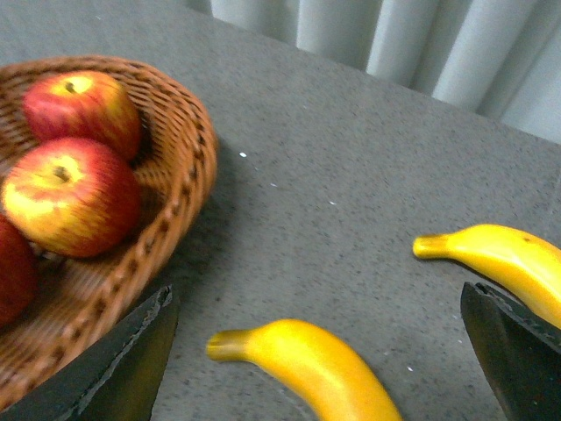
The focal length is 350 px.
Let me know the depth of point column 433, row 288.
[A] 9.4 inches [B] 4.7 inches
A
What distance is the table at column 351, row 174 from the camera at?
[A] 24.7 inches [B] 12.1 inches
B
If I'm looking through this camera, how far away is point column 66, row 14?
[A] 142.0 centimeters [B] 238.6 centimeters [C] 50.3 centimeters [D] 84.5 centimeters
C
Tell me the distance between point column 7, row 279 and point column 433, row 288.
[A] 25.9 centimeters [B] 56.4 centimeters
A
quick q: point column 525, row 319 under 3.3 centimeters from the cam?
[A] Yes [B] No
B
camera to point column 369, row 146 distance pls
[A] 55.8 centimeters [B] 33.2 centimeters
B
